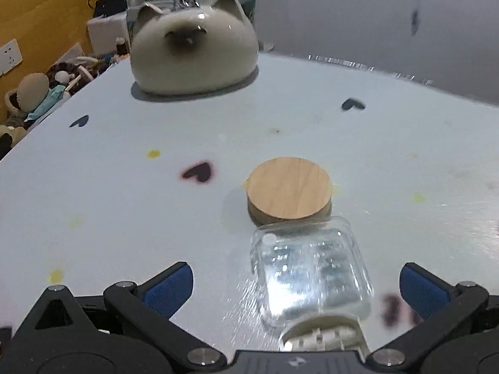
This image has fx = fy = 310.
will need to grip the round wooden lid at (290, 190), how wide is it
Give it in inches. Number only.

2.6

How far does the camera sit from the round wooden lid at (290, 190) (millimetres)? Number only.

242

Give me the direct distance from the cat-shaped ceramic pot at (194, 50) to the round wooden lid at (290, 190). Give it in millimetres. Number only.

218

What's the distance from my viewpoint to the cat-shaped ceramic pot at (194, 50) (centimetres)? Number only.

32.7

